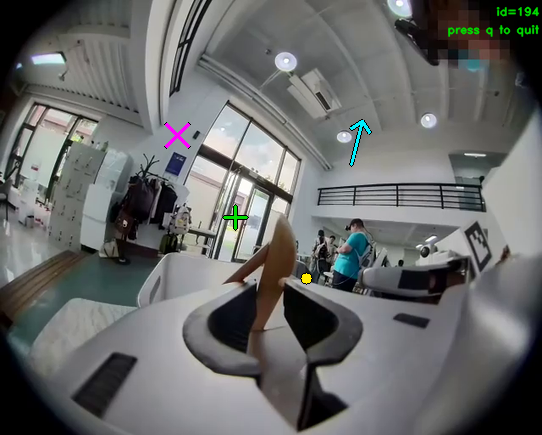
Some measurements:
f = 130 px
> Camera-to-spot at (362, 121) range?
3.55 metres.
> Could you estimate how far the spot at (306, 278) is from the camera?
1.59 metres.
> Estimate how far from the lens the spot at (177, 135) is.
2.05 metres.
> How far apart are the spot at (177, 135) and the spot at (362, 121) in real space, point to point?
5.95 metres.
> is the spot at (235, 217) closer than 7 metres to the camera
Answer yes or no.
Yes.
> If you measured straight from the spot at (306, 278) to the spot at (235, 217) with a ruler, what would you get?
2.45 metres.
